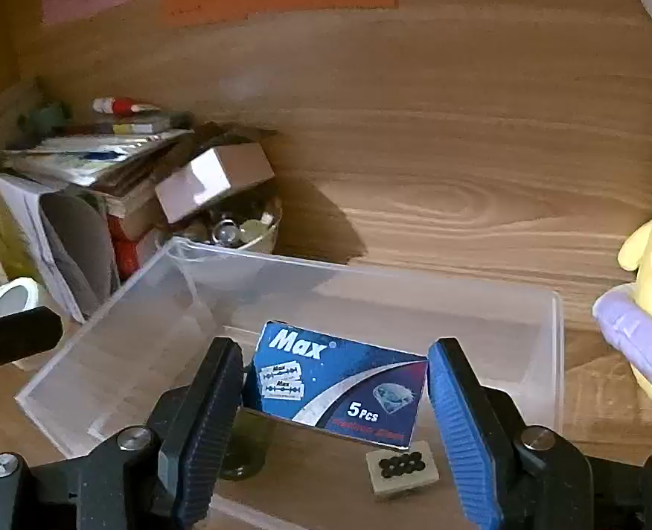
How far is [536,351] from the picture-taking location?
0.835ft

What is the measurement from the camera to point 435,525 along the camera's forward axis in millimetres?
208

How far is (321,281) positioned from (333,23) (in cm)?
18.8

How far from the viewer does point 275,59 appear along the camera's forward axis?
0.34 meters

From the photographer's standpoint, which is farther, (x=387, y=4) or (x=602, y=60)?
(x=387, y=4)

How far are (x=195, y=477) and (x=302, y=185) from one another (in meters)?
0.34

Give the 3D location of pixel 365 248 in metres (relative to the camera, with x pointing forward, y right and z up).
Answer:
(0.409, 0.035, 0.014)

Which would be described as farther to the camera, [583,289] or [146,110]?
[146,110]

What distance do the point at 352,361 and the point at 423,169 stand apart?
0.838ft

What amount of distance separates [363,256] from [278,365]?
0.30m

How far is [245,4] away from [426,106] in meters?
0.17

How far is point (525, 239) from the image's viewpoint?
1.136 feet

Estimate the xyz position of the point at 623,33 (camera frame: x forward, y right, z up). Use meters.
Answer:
(0.227, 0.197, 0.150)

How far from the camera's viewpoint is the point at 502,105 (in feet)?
0.96

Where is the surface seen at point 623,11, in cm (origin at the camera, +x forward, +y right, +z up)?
(21.9, 19.5, 16.2)

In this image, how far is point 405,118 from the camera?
0.33 metres

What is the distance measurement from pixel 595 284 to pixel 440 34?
23.7cm

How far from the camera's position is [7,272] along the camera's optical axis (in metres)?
0.36

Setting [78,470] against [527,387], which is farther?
[527,387]

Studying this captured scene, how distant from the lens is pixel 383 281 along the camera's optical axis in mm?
267

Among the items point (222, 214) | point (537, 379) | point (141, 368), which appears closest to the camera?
point (537, 379)

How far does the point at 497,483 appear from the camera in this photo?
2.71 inches

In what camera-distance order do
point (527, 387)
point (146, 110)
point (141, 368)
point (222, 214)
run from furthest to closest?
1. point (146, 110)
2. point (222, 214)
3. point (141, 368)
4. point (527, 387)
